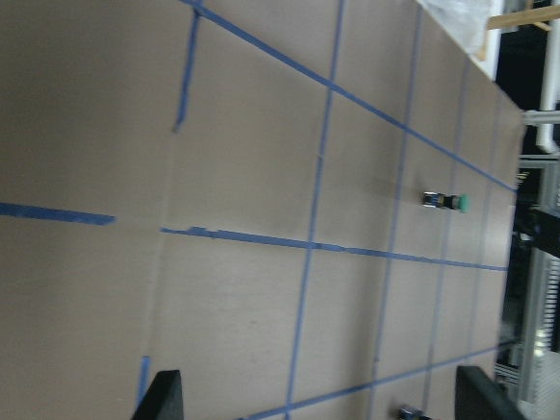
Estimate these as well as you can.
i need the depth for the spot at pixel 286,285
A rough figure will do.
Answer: I'd estimate 63 centimetres.
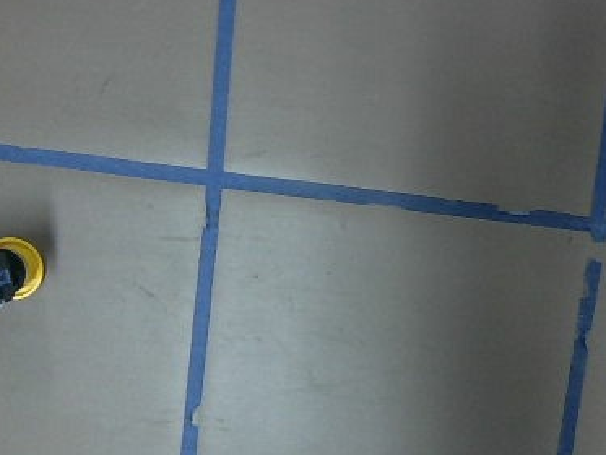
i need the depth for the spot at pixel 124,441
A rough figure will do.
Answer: I'd estimate 51 centimetres.
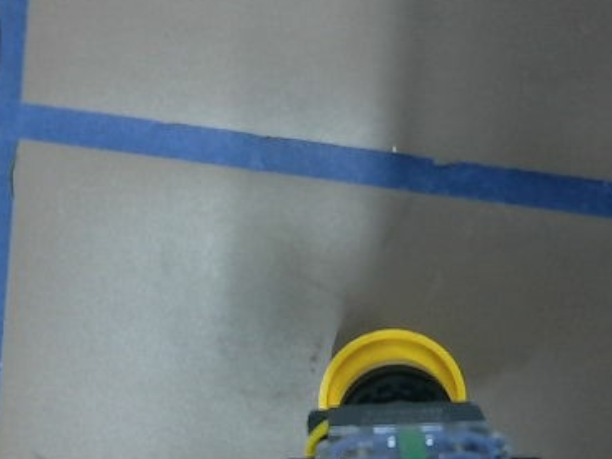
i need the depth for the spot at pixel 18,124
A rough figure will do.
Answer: I'd estimate 22 centimetres.
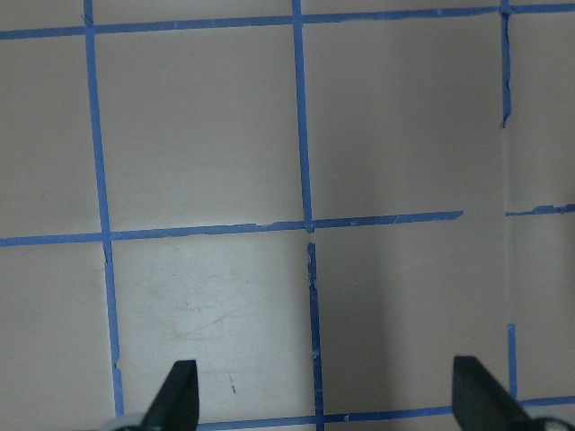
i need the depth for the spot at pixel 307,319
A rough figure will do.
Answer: I'd estimate 51 centimetres.
